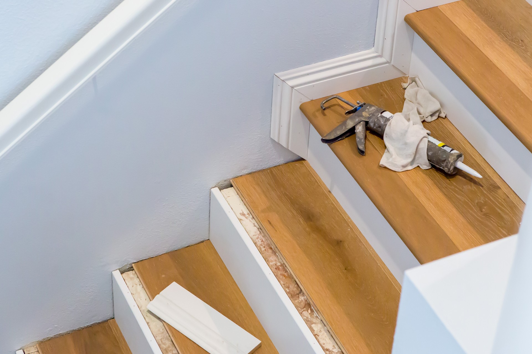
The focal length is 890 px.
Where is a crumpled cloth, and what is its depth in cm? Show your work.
Pixel: (411, 129)
Endpoints: (398, 171), (422, 84)
Size in pixels = √((422 - 398)² + (171 - 84)²) = 90 px
True size ≈ 21.0 cm
Depth = focal length · true size / size in pixels = 890 · 21.0 / 90 = 207.7 cm
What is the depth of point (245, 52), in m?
2.083
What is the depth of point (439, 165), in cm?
202.3
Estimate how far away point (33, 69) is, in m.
1.969
